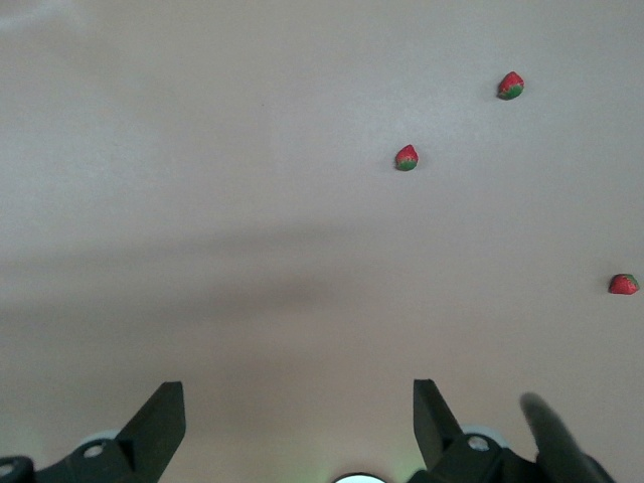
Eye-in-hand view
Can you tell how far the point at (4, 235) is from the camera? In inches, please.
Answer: roughly 26.6 inches
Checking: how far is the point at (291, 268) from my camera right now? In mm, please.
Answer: roughly 651 millimetres
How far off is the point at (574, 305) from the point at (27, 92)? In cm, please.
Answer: roughly 95.1 centimetres
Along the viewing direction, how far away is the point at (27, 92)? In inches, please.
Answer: roughly 24.5 inches
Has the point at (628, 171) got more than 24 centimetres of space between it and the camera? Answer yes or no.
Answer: yes
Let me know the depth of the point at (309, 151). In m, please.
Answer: roughly 0.612 metres
